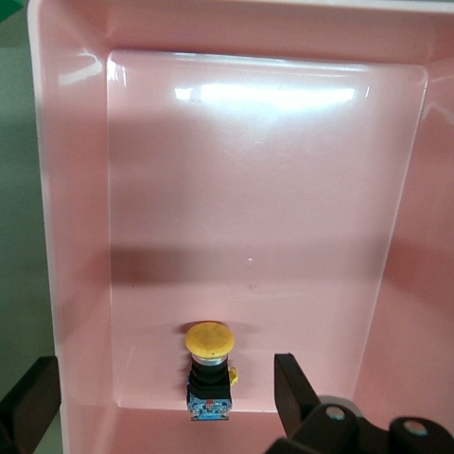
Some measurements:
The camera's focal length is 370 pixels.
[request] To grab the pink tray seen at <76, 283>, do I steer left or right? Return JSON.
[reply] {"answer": "left"}
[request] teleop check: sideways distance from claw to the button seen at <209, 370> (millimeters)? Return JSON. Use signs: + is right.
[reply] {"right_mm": 26}
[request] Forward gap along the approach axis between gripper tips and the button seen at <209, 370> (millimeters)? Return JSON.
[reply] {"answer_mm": 113}
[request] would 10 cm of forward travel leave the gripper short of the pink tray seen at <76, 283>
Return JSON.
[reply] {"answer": false}
